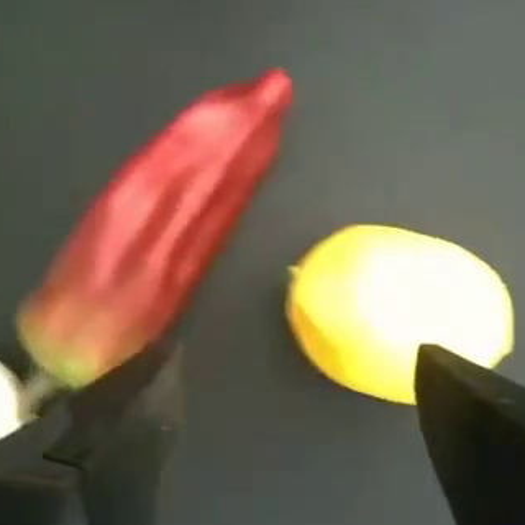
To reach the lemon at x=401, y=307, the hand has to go right.
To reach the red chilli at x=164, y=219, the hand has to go left.
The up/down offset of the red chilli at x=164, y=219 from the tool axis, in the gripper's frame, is one centimetre up.
